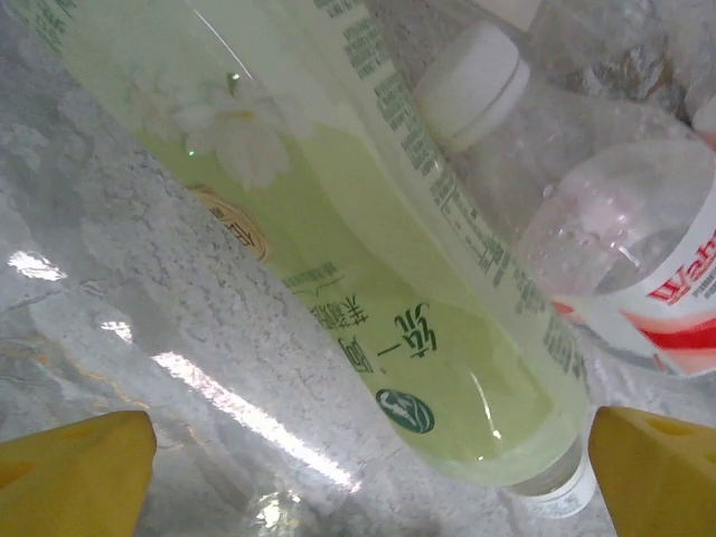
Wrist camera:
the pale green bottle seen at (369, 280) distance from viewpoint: 95 mm
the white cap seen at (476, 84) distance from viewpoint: 108 mm
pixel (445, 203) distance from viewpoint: 97 mm
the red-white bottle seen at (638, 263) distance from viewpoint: 119 mm
